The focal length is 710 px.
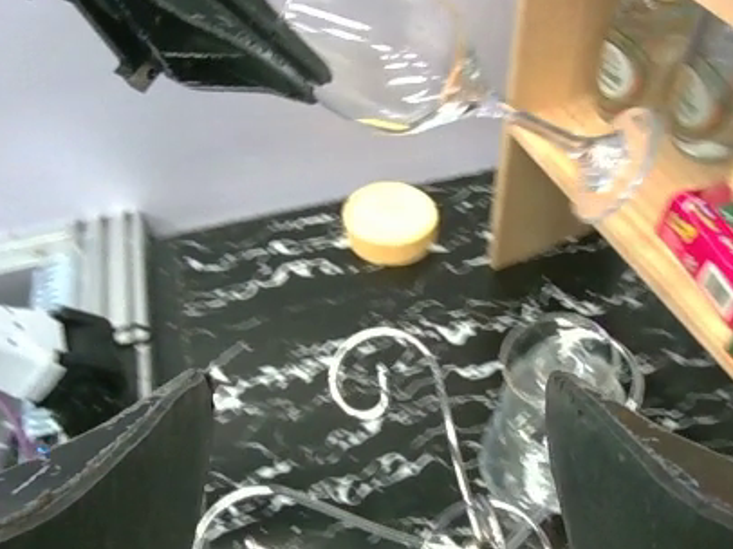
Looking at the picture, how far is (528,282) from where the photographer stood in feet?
2.66

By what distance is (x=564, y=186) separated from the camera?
24.14 inches

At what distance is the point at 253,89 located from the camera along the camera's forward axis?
0.35 m

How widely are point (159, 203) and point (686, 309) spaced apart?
652 millimetres

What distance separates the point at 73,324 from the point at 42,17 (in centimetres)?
31.4

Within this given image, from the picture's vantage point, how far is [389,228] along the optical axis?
821 mm

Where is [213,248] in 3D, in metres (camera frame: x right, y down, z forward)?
(-0.186, -0.031, 0.873)

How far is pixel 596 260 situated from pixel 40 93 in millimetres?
645

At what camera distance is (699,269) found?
51.2 centimetres

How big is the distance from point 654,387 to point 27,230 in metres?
0.76

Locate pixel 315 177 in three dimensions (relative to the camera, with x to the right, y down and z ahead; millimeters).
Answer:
(-66, -124, 925)

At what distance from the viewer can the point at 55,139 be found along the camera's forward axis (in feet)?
2.67

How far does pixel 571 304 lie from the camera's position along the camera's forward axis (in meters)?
0.79

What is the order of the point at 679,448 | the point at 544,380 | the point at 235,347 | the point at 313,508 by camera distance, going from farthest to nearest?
the point at 235,347
the point at 313,508
the point at 544,380
the point at 679,448

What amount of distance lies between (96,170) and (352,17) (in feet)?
1.98

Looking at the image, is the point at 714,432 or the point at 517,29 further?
the point at 714,432

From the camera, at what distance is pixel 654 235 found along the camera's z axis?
0.56 metres

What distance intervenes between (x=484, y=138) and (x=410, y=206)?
6.77 inches

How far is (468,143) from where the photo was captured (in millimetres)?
937

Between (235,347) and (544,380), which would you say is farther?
(235,347)

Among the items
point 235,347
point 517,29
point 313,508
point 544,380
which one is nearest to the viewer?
point 544,380

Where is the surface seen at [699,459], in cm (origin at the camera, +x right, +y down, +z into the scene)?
(4.5, 2.5, 9.3)

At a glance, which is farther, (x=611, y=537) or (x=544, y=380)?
(x=544, y=380)
